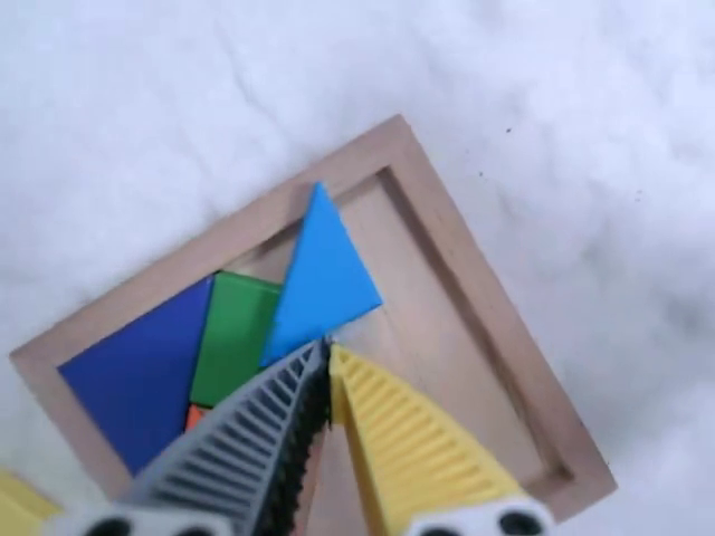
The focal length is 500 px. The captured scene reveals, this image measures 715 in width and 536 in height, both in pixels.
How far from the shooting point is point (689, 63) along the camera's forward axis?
14.1cm

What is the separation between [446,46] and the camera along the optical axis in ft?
0.45

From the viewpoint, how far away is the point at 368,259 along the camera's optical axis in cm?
14.2

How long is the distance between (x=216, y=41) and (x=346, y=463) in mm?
122

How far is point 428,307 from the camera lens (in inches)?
5.63

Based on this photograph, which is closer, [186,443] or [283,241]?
[186,443]

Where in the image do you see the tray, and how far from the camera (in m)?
(469, 303), 0.142 m

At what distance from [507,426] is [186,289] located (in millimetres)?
98

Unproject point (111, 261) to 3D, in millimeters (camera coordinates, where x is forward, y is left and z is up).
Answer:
(140, 68, 2)

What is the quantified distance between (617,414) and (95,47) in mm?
179

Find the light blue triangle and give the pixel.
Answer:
(325, 274)

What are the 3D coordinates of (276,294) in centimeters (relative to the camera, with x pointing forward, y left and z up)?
(13.3, 2.1, -0.6)

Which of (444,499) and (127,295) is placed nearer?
(444,499)

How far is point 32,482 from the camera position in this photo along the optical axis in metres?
0.14

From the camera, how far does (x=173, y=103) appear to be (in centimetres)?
13.7

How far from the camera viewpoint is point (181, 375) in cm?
13.5

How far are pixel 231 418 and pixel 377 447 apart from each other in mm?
28

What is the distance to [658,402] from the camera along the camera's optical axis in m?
0.15

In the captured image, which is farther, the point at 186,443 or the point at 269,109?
the point at 269,109
